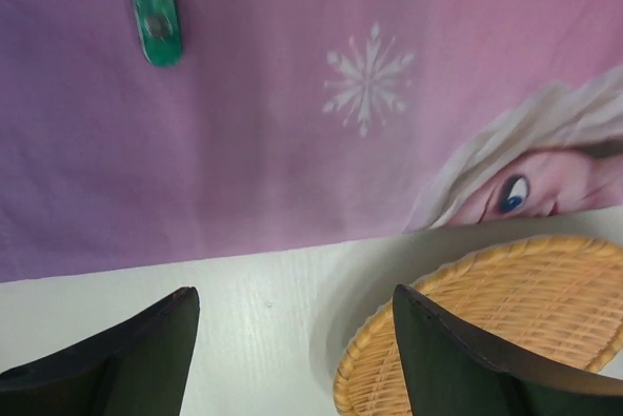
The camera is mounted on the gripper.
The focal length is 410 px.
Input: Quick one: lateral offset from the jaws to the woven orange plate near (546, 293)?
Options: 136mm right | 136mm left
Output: 136mm right
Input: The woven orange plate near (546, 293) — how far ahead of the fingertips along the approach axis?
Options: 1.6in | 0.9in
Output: 1.6in
